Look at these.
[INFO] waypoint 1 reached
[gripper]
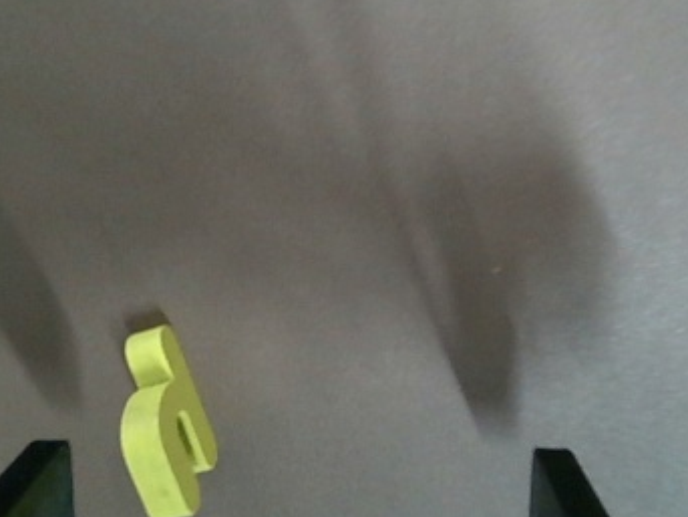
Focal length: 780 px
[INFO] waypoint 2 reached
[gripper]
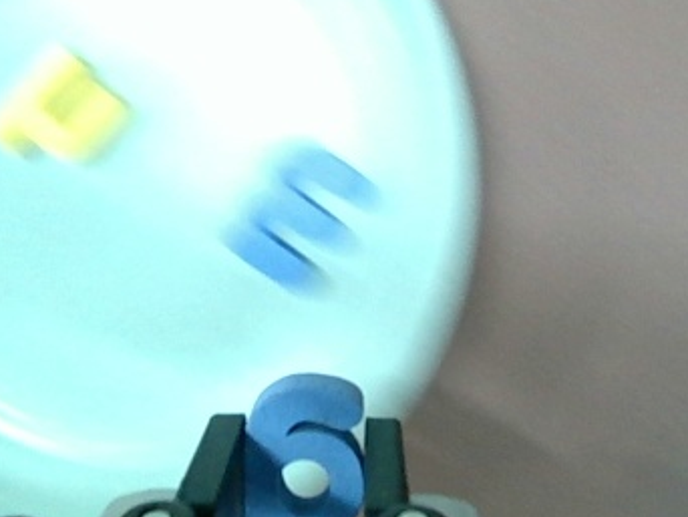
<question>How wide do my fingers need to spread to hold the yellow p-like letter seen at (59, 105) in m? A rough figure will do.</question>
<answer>0.03</answer>
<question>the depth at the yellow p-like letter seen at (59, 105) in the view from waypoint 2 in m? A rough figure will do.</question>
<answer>0.21</answer>
